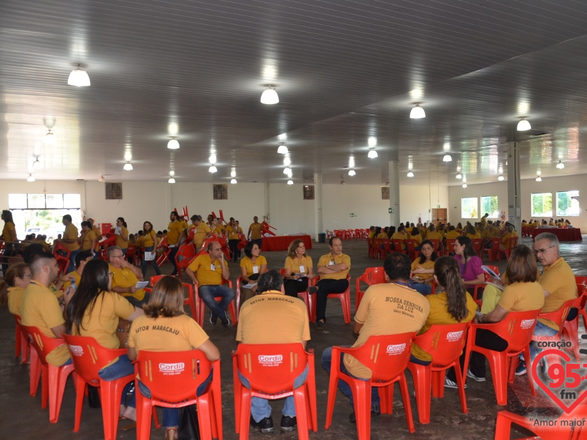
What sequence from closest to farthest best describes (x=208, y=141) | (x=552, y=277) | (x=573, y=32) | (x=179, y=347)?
(x=179, y=347) → (x=552, y=277) → (x=573, y=32) → (x=208, y=141)

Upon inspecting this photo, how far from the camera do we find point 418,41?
5516mm

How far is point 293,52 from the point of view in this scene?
19.0ft

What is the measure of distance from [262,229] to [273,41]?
12324mm

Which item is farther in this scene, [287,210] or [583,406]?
[287,210]

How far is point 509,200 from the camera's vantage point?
45.5 feet

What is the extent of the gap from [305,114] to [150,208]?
18.2 metres

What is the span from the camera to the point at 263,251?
20.6m

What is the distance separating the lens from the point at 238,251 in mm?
16794

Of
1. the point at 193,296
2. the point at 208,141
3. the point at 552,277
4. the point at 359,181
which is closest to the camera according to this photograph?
the point at 552,277

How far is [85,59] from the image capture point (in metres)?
5.92

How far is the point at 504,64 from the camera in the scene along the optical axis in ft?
22.0

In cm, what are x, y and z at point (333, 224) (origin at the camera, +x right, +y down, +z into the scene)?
(246, 25, 3094)

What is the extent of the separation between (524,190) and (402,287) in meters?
29.9

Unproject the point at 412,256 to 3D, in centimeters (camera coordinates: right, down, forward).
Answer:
(346, 107, 1465)

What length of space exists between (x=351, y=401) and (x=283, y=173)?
19472 millimetres

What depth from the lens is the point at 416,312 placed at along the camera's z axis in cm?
330

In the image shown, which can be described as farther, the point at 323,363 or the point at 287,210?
the point at 287,210

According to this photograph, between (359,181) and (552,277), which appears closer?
(552,277)

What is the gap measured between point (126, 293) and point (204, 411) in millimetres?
2973

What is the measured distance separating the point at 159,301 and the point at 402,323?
1.53 metres

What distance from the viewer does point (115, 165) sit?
699 inches

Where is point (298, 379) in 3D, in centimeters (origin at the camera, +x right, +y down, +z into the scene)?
(3, 97, 309)
